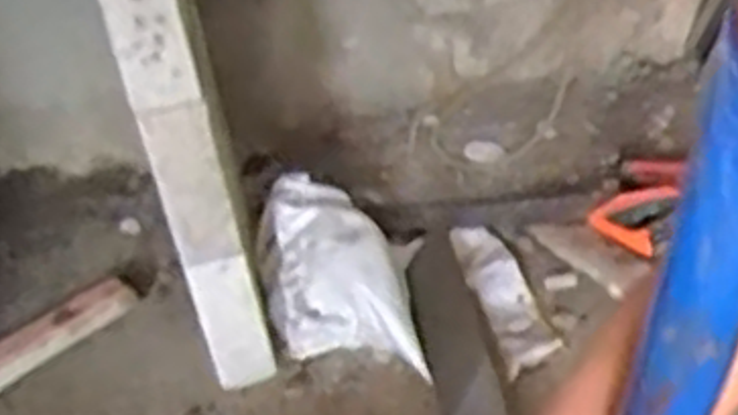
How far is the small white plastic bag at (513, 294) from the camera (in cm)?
157.8
